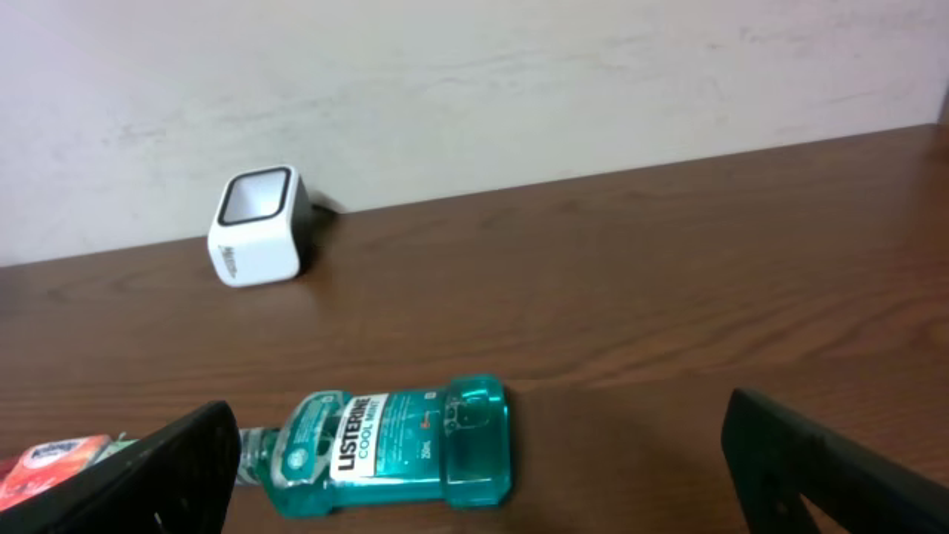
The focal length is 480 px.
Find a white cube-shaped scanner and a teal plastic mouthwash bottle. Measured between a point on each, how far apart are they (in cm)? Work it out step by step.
White cube-shaped scanner: at (261, 227), depth ≈ 47.0 cm
Teal plastic mouthwash bottle: at (404, 445), depth ≈ 25.1 cm
Offset across the image ≈ 21.4 cm
Depth offset = 47.0 - 25.1 = 21.9 cm
Distance = sqrt(offset across the image^2 + depth offset^2) = sqrt(21.4^2 + 21.9^2) = 30.6 cm
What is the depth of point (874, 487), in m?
0.060
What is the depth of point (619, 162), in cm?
58.0
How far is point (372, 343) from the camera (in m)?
0.389
